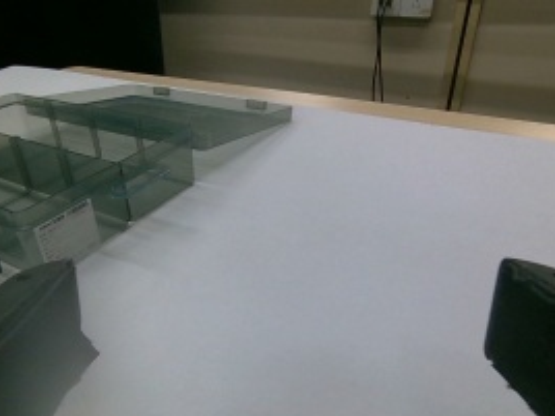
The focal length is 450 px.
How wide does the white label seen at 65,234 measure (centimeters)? Probably around 3.1 cm.
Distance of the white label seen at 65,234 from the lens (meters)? Estimated at 0.227 m.
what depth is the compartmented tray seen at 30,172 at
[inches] 11.9 in or so.
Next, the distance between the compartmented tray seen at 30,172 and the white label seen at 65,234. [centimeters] Around 10.2 cm, point to point.
